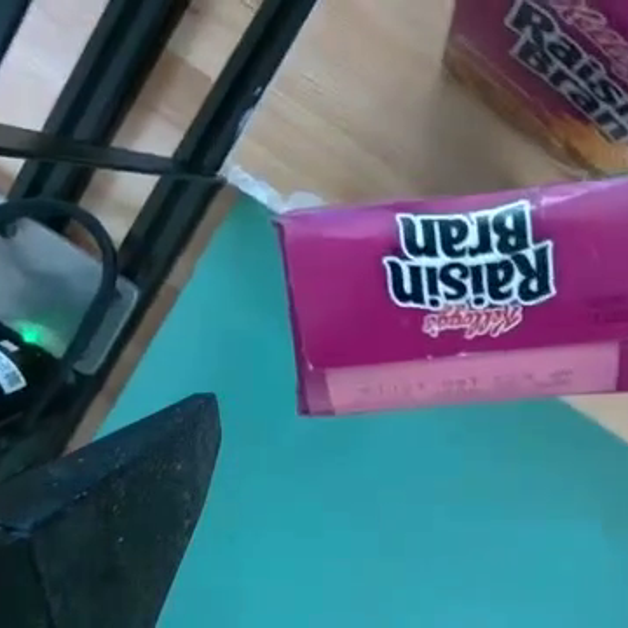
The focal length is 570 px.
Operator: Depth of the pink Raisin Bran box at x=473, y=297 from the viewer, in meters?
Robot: 0.102 m
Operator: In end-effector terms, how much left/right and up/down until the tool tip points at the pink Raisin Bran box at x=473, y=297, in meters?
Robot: Right by 0.006 m, up by 0.024 m
